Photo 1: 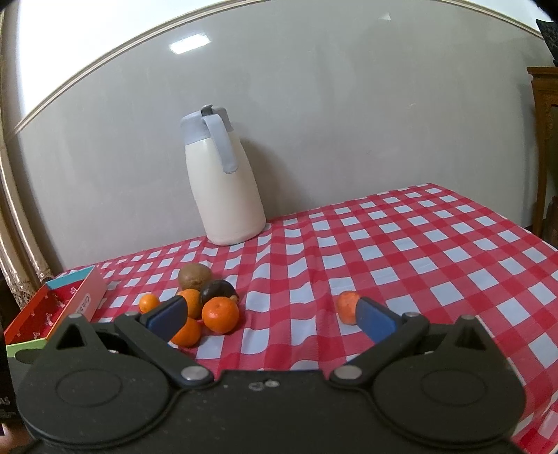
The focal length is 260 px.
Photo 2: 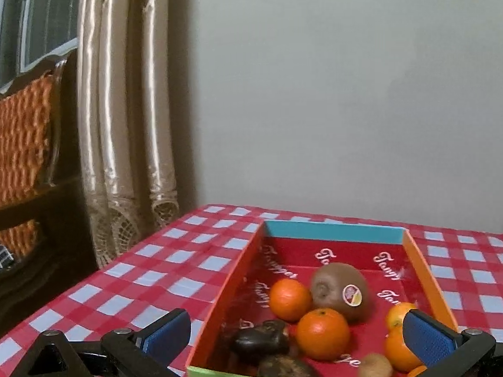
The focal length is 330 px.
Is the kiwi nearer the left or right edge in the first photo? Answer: left
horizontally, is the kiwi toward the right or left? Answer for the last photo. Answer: right
